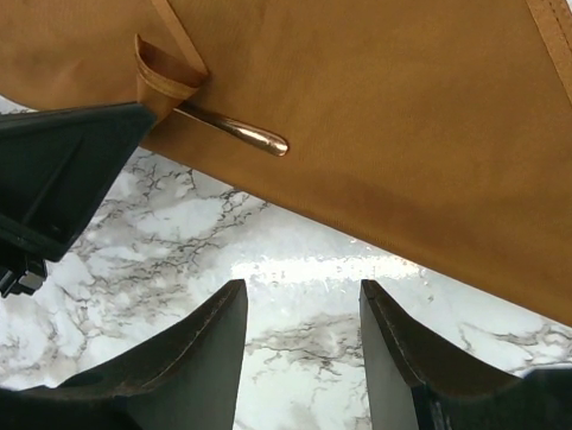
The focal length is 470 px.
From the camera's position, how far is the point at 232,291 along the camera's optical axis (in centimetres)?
13.5

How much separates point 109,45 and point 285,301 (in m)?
0.195

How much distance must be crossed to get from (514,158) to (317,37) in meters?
0.118

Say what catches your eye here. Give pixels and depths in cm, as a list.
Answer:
- fork (237, 131): 27.9 cm
- napkin (413, 96): 23.2 cm

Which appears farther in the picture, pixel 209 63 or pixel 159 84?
pixel 209 63

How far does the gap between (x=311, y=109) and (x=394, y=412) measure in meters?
0.200

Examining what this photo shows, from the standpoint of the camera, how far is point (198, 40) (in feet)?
0.904

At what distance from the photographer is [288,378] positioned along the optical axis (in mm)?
312

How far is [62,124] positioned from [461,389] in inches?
8.43

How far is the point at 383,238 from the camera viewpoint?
0.254 metres

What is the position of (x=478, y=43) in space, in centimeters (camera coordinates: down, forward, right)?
(-8.1, 21.4, 9.1)

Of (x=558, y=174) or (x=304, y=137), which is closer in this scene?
(x=558, y=174)

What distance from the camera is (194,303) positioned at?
0.332 meters

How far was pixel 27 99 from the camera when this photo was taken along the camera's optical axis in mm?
344

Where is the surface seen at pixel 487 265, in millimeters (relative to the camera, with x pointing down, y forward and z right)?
(26, 234, 105)

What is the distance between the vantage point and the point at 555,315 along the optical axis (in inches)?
8.84

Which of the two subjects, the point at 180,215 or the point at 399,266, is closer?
the point at 399,266

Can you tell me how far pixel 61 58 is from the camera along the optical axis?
322mm
